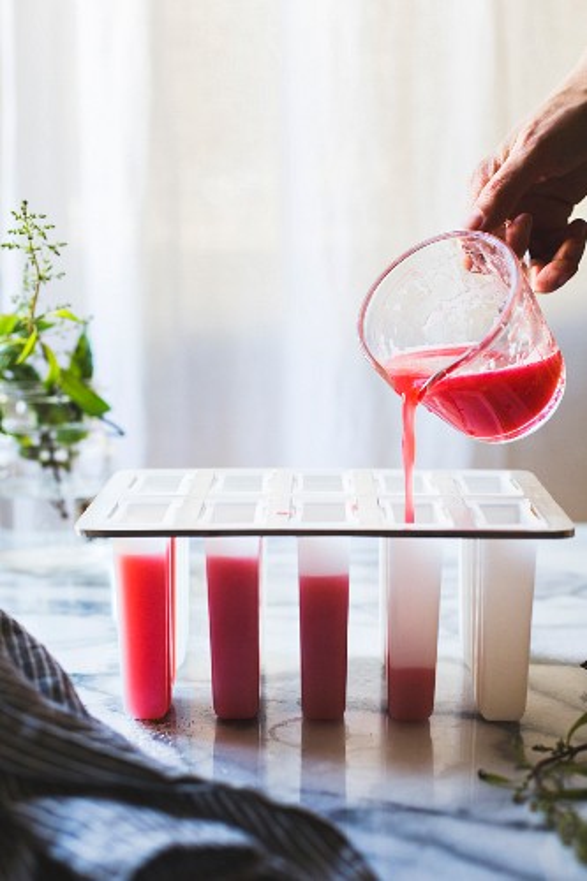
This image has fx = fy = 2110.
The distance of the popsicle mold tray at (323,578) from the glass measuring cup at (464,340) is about 5 inches.
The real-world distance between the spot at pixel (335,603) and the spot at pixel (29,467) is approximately 11 inches.
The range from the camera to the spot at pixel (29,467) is 45 inches.
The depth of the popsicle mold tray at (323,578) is 37 inches.
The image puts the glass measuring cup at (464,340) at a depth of 38 inches.
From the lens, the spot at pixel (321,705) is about 37 inches away.
